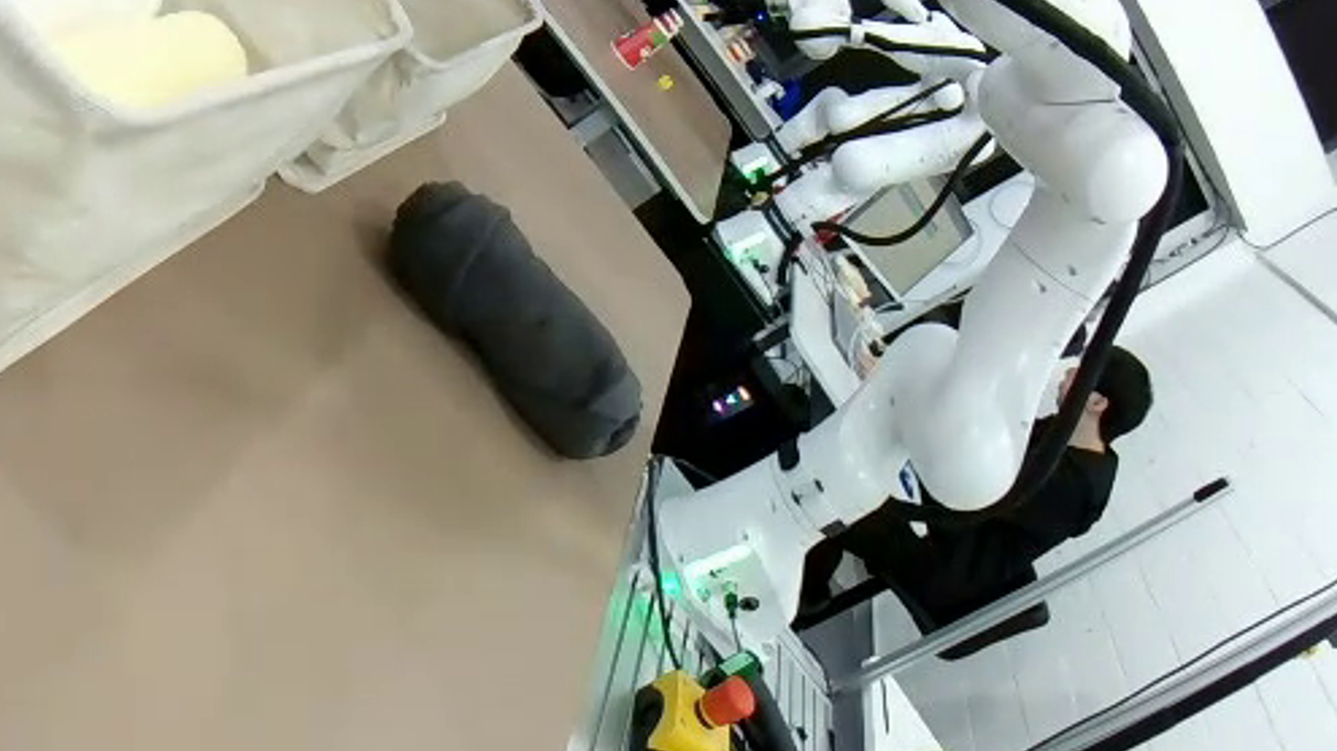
Question: Need to know how long the grey towel at <517, 322> is before moving on. I need it in mm.
Answer: 216 mm

Question: Not the length, the width: how wide is the grey towel at <517, 322>? I need it in mm.
Answer: 75 mm

Question: distance camera the pale yellow towel at <160, 58>
I need it in mm.
Answer: 378 mm

